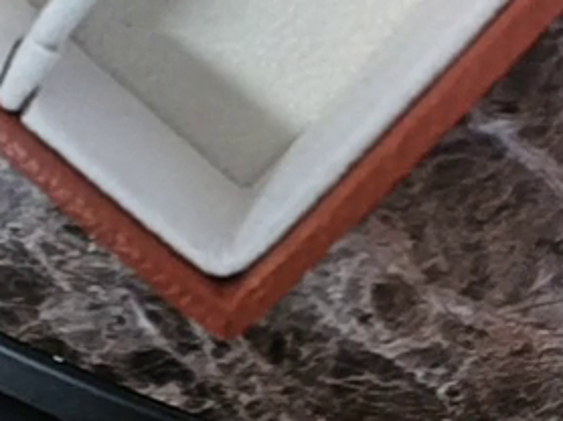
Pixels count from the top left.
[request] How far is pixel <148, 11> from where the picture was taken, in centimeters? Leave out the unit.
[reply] 6.9
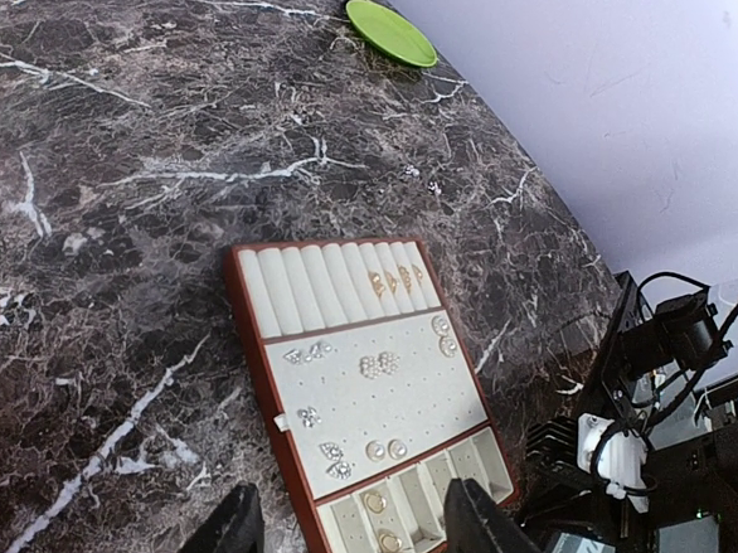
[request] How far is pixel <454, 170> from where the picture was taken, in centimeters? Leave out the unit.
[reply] 46.9
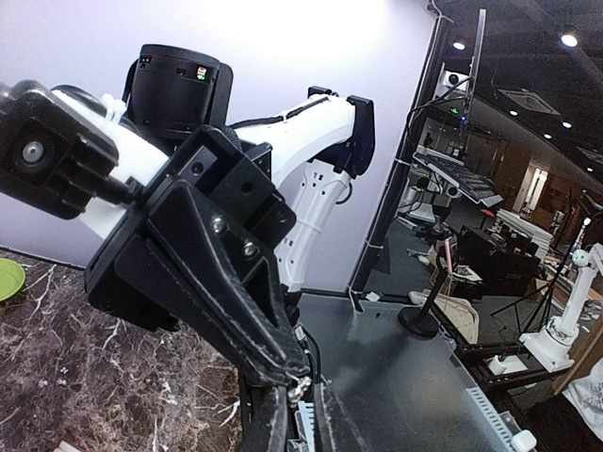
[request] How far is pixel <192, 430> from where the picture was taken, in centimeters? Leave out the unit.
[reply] 35.4
